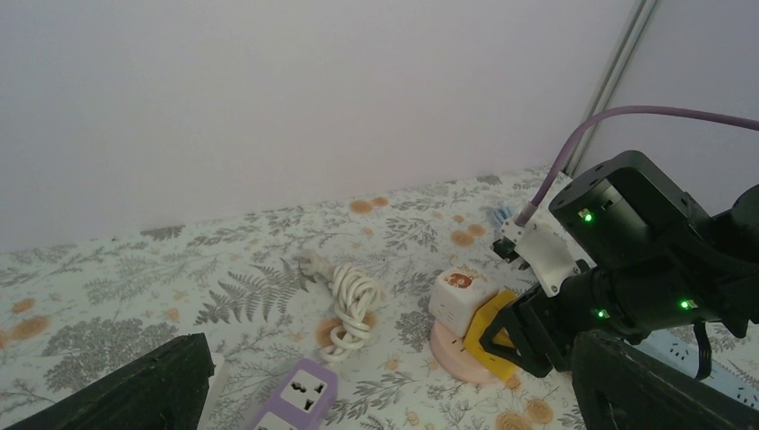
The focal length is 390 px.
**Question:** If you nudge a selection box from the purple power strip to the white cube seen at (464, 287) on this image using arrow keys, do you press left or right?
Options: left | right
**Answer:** right

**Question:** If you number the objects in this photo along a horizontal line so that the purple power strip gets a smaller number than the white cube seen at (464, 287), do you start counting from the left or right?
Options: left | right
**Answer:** left

